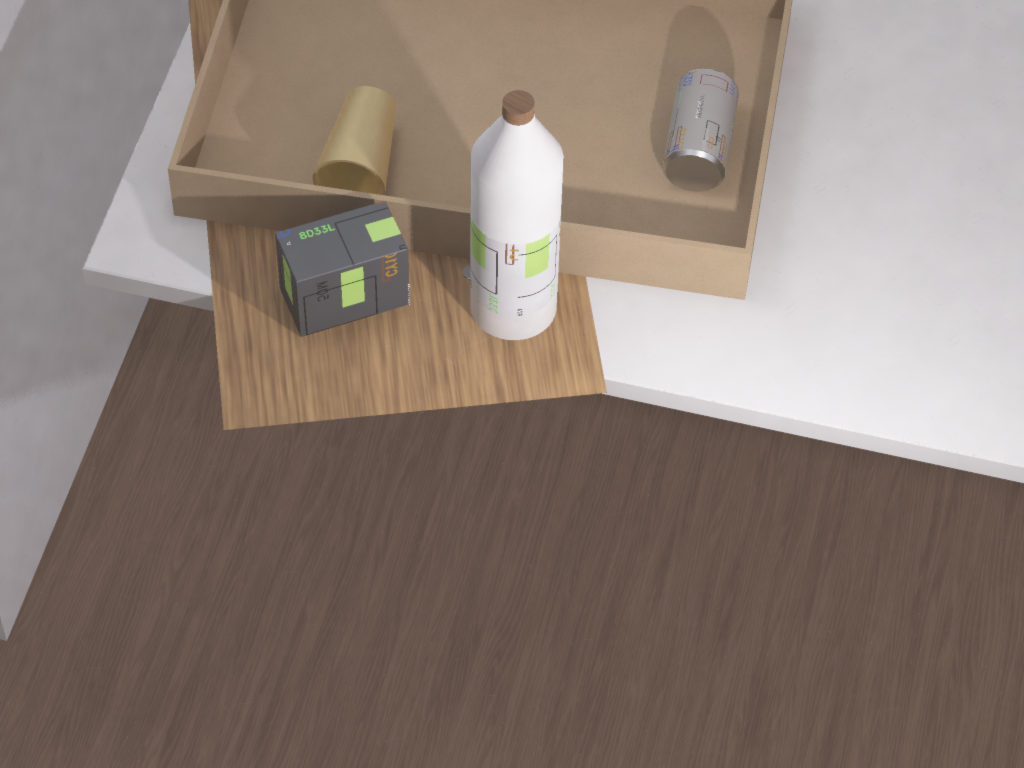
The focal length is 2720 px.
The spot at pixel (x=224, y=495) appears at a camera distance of 362 cm.
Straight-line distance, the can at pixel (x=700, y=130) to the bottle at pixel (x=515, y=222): 32 cm.
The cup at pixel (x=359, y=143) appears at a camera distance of 280 cm.
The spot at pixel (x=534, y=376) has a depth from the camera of 272 cm.
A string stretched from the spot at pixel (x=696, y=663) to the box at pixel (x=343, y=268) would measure 101 cm.
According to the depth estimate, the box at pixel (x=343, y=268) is 268 cm from the camera.
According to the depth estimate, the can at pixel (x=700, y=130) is 282 cm from the camera.
